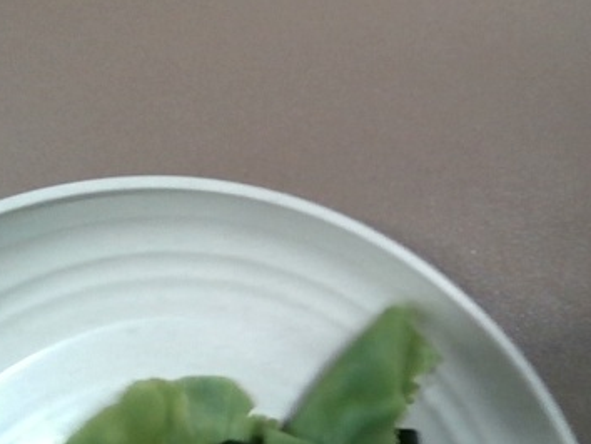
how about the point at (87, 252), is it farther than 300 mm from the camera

No.

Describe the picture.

Green, leafy pieces that look like lettuce lie on a pale, ridged round dish on a plain brownish surface.

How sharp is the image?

Soft and somewhat blurry

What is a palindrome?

A palindrome is a word or phrase that reads the same forwards and backwards.

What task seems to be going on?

Possibly handling or serving food

